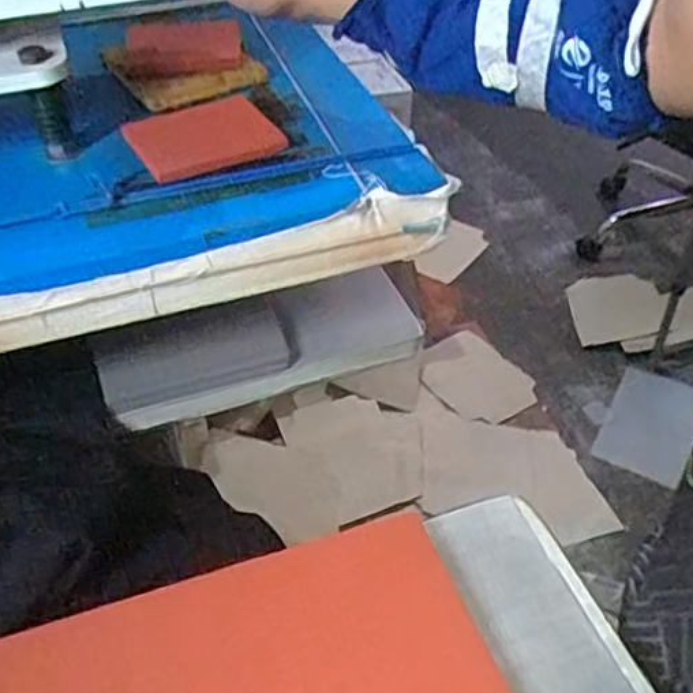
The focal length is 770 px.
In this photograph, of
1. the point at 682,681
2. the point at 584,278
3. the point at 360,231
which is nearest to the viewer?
the point at 682,681

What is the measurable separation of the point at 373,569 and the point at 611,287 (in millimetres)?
1849

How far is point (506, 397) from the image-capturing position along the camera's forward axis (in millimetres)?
1797

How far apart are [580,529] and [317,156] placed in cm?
121.0

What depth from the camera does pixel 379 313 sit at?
0.58 m

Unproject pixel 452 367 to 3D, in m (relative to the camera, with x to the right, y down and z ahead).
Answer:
(0.251, 0.050, 1.839)

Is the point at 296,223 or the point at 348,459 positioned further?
the point at 348,459

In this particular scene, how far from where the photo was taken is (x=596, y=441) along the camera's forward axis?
5.568 feet

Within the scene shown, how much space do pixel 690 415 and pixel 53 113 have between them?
1.58 m

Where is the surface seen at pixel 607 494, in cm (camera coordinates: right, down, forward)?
(53.0, 30.0, 158.0)

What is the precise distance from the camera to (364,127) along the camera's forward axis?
53.6 centimetres

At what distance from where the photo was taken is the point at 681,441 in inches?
65.50

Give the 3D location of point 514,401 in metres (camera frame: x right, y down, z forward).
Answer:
(0.388, 0.127, 1.786)

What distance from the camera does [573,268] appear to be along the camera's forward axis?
219.7 cm

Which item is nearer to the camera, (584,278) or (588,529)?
(588,529)

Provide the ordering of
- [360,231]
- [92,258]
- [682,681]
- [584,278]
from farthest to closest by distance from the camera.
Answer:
[584,278] → [360,231] → [92,258] → [682,681]

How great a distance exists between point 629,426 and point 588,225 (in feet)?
2.77

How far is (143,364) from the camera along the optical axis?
0.54m

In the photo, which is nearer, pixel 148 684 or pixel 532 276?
pixel 148 684

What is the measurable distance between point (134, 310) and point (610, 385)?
1551 mm

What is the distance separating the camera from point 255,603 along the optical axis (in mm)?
402

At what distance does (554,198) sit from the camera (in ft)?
8.01

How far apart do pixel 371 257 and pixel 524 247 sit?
1.89 metres
